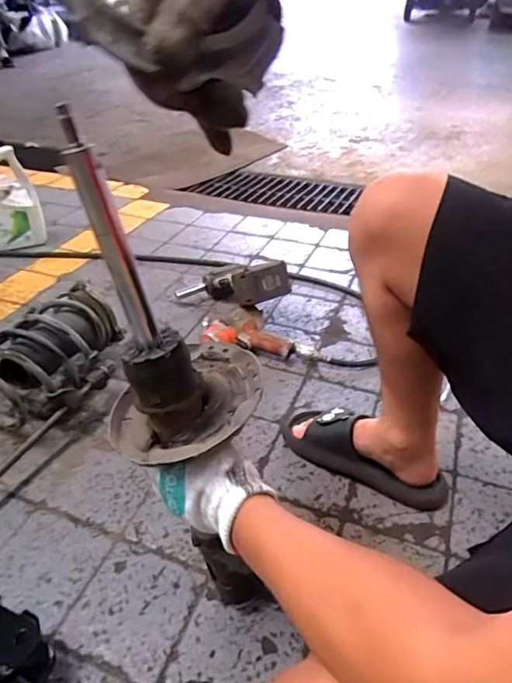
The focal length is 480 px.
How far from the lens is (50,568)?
700mm

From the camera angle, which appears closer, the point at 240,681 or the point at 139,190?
the point at 240,681

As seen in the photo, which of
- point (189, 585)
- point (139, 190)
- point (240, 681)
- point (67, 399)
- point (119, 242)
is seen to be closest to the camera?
point (119, 242)

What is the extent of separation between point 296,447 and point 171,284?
687 millimetres

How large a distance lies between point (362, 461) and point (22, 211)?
54.24 inches

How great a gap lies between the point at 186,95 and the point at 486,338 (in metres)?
0.383

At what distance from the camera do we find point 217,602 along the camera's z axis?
653 millimetres

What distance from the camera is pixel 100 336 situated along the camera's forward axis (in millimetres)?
1023

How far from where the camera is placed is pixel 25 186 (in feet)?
5.228

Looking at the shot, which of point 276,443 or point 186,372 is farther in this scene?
point 276,443

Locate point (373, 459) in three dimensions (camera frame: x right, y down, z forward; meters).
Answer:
(0.191, 0.191, 0.783)

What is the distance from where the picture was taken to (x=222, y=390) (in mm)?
507

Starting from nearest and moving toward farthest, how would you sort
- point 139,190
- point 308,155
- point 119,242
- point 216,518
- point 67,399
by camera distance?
point 119,242 → point 216,518 → point 67,399 → point 139,190 → point 308,155

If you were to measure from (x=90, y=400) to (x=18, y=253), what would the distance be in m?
0.892

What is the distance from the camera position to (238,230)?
1644 mm

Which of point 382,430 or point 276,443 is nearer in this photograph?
point 382,430

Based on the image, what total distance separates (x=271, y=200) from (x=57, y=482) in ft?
4.750

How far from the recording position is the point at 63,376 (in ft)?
3.394

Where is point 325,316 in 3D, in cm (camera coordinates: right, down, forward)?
(17.3, -6.3, 120.5)

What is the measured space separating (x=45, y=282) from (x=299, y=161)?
59.78 inches

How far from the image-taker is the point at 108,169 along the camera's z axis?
2661 millimetres

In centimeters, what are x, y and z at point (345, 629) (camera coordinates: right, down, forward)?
(5.5, 17.8, 29.8)

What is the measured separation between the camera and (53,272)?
1452 mm
